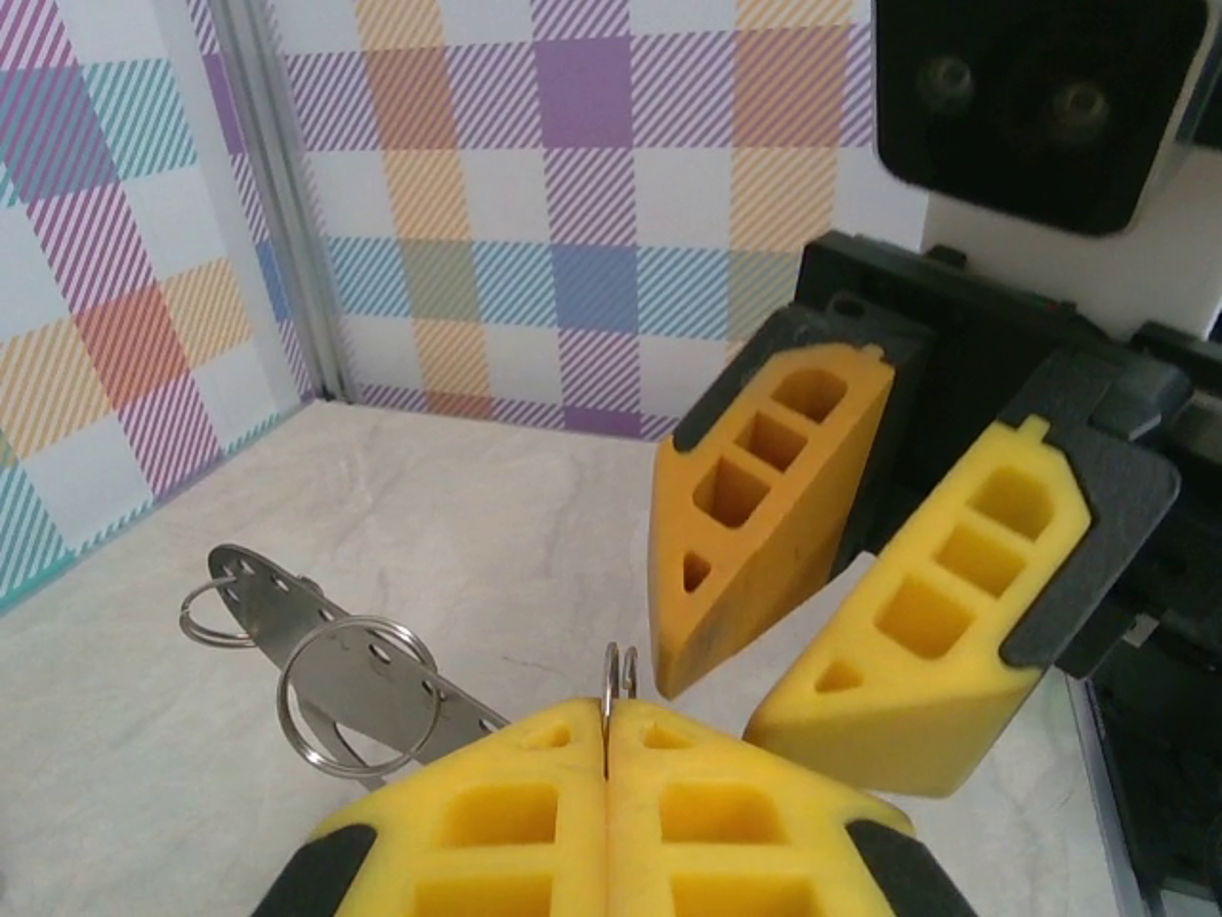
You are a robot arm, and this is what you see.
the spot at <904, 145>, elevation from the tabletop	12.9 in
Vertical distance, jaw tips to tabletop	10.6 in
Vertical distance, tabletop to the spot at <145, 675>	0.0 in
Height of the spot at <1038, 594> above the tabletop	10.9 in
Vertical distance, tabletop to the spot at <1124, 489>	11.3 in
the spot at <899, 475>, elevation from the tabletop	10.2 in
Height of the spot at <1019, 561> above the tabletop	11.0 in
